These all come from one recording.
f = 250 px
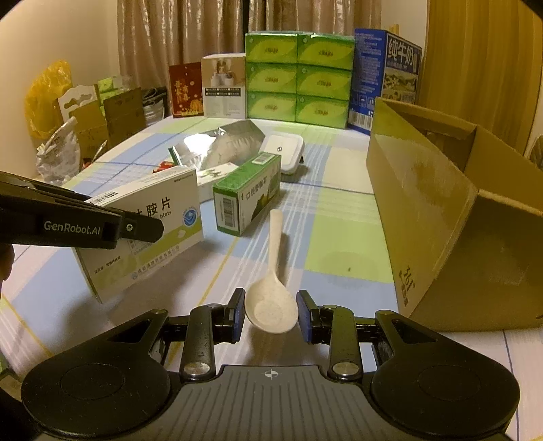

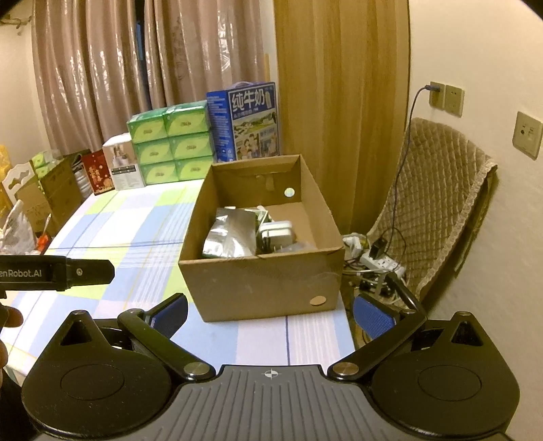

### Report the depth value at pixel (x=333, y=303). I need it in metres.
The camera is 0.369 meters from pixel (x=333, y=303).

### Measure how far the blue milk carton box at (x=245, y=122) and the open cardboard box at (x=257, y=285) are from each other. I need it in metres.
Roughly 0.565 meters.

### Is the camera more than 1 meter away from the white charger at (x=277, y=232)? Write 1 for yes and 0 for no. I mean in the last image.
0

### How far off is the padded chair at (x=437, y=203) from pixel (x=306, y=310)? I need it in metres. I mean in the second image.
About 0.557 meters, straight-line.

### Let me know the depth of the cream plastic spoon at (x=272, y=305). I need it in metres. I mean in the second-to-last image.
Roughly 0.140 meters.

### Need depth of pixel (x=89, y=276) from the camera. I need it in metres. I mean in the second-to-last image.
Maybe 0.139 meters.

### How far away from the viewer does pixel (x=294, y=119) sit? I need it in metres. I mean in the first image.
It's 0.615 meters away.

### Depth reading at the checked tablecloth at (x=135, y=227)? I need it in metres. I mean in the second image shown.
0.620 meters from the camera.

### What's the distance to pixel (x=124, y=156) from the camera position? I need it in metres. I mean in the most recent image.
The camera is 0.729 meters from pixel (x=124, y=156).

